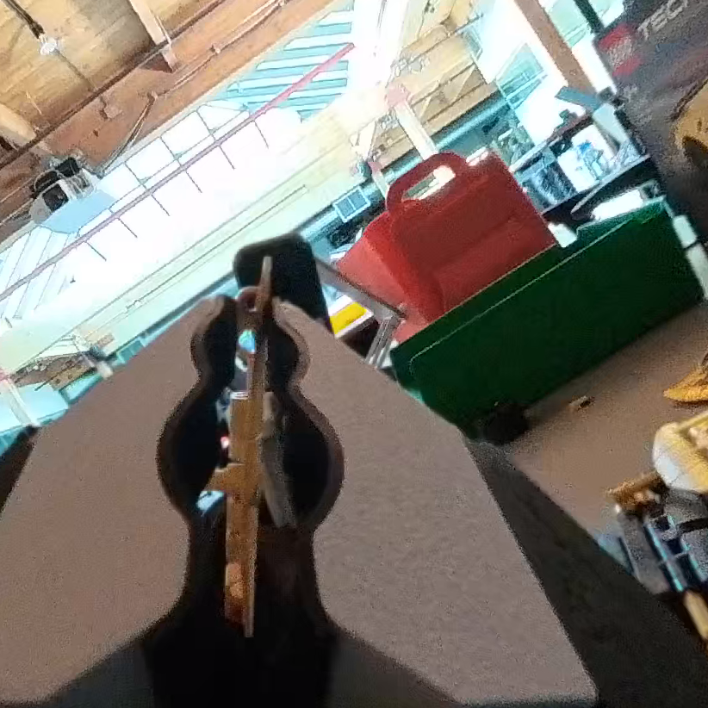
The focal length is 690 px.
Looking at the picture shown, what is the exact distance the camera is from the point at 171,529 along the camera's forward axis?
78 mm

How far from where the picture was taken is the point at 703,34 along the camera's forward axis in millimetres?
588

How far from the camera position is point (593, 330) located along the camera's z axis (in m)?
0.705

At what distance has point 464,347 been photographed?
690mm

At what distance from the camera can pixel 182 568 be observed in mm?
74

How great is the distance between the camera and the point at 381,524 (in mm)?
83

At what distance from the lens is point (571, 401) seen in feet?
2.120

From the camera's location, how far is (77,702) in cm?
6.0
